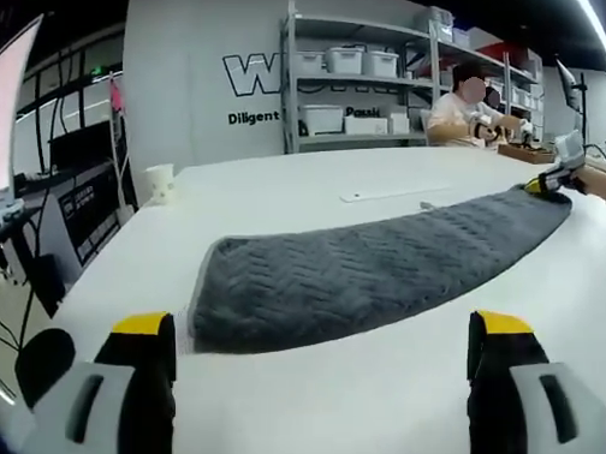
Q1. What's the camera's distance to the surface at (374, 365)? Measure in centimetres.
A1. about 16.2 cm

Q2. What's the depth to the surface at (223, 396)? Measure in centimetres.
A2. about 14.3 cm

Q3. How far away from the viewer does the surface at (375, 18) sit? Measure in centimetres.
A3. about 219.6 cm

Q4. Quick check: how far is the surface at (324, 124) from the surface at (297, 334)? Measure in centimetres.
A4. about 235.0 cm

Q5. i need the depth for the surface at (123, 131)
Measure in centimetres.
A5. about 188.3 cm

